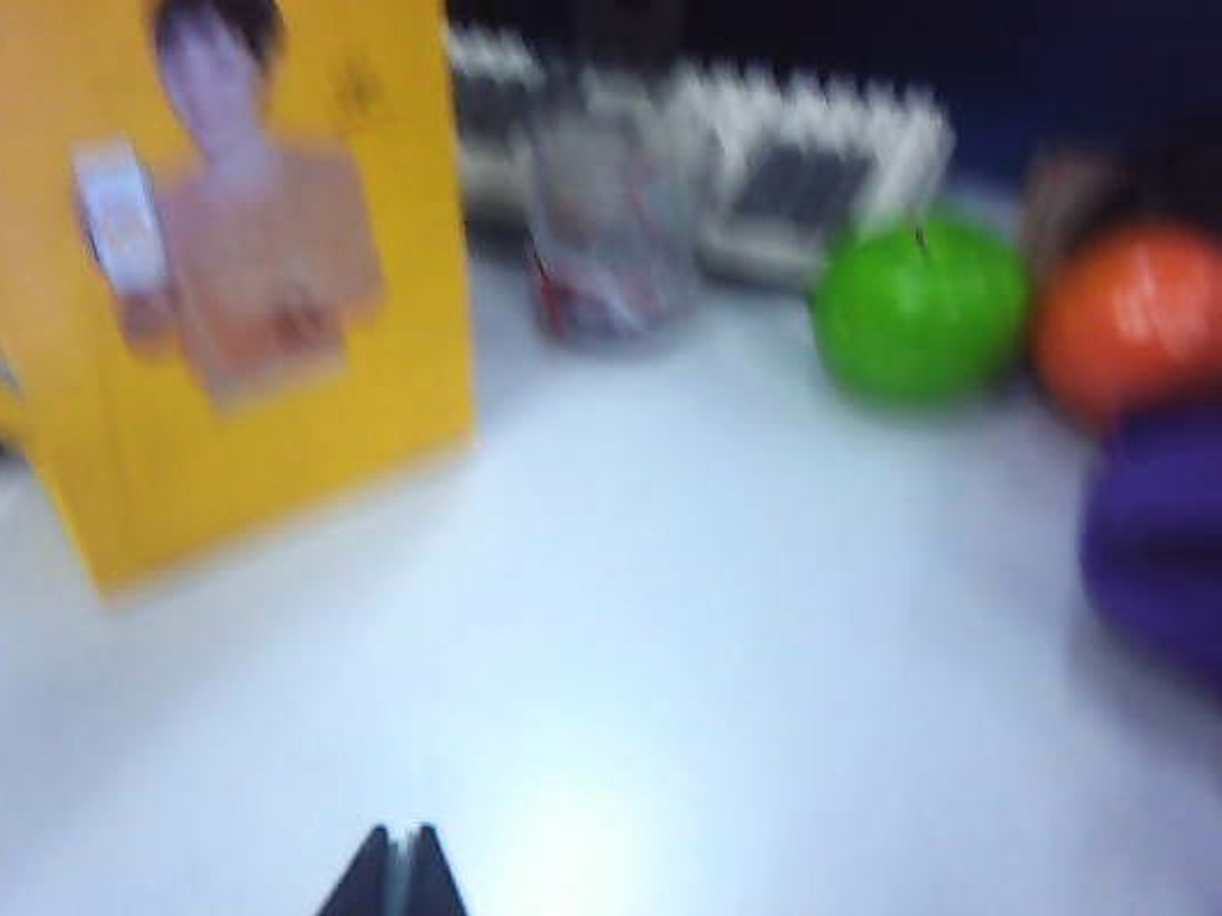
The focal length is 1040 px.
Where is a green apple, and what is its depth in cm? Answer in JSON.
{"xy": [923, 302], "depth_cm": 39.0}
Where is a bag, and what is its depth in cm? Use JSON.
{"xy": [180, 132], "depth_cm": 28.1}
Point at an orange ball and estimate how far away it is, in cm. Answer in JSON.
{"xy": [1126, 332], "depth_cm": 37.6}
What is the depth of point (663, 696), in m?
0.322
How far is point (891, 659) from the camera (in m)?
0.333
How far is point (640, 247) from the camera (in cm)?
44.0
